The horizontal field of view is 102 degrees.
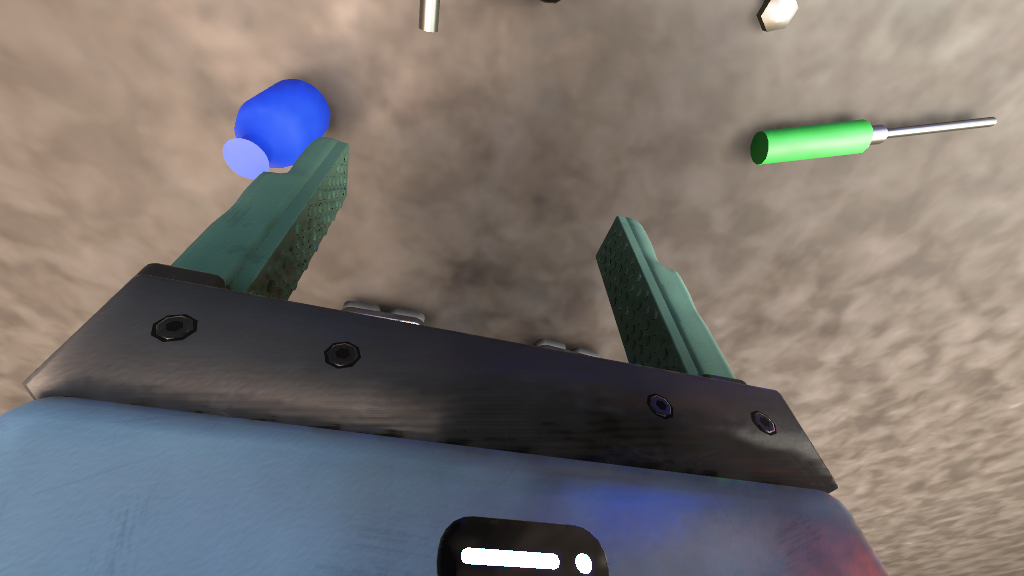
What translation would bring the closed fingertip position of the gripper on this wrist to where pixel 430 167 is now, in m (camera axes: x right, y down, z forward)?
(-0.063, -0.077, 0.219)

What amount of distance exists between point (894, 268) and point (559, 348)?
1.279 feet

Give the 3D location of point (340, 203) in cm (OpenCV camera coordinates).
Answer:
(-5.6, -2.8, 13.6)

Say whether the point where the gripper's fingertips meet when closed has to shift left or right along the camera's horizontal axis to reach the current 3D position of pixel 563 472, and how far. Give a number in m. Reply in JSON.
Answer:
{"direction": "right", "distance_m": 0.016}

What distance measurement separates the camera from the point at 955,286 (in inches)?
19.45

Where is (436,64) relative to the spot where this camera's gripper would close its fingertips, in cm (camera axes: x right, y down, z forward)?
(-4.8, -14.1, 16.7)

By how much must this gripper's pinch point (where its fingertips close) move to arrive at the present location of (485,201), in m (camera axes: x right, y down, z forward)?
(-0.016, -0.052, 0.243)

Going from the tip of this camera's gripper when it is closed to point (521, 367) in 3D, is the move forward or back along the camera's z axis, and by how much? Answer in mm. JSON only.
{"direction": "back", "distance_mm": 83}

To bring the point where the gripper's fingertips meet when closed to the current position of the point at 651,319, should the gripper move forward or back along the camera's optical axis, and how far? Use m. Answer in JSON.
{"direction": "back", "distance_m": 0.032}

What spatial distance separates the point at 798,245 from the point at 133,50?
612mm

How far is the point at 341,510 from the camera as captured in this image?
43 mm

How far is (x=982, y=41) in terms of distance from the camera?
1.064ft

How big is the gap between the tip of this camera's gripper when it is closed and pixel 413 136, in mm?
236

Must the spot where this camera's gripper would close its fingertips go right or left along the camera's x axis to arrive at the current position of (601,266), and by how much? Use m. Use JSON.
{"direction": "right", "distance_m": 0.043}

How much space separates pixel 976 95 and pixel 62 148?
2.513 feet

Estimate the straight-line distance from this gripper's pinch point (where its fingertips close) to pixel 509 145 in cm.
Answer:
23.0

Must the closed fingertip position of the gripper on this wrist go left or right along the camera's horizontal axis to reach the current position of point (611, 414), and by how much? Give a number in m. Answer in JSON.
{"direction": "right", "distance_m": 0.025}

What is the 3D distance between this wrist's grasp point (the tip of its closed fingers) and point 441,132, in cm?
23.0

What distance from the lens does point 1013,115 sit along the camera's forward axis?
0.363m

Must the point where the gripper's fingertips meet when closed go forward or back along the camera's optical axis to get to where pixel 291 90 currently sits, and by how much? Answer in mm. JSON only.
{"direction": "forward", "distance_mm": 147}
